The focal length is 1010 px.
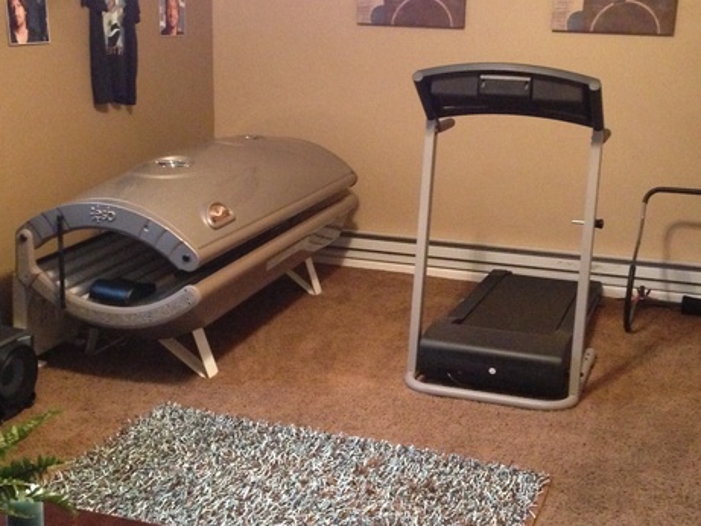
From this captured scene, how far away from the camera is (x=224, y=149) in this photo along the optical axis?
4.48 meters

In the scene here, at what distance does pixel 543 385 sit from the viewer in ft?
12.1

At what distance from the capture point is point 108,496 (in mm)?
2927

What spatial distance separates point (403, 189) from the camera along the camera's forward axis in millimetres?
5291

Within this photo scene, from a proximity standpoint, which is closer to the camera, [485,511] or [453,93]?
[485,511]

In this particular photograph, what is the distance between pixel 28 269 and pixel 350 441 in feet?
4.50

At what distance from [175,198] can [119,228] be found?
0.25 m

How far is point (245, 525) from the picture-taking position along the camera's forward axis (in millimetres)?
2794

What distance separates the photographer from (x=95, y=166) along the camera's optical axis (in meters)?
4.44

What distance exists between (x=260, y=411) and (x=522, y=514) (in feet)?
3.53

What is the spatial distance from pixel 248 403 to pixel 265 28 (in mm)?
2412

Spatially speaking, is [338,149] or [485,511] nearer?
[485,511]

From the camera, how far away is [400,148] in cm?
524

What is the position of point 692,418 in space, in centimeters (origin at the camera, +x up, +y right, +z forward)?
(-56, 122, 361)

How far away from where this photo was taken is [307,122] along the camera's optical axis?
536 cm

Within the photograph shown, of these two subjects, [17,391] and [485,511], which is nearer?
[485,511]

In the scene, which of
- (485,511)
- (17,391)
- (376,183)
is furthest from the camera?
(376,183)

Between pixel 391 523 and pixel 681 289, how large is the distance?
2.66 m

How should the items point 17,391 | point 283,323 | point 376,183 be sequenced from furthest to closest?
point 376,183, point 283,323, point 17,391

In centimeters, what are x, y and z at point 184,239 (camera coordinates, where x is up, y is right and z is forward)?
(8, -58, 354)

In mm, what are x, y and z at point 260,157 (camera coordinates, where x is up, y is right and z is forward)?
(469, -398, 4464)

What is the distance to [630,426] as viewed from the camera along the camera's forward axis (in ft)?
11.6

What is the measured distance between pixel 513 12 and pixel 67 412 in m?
2.84
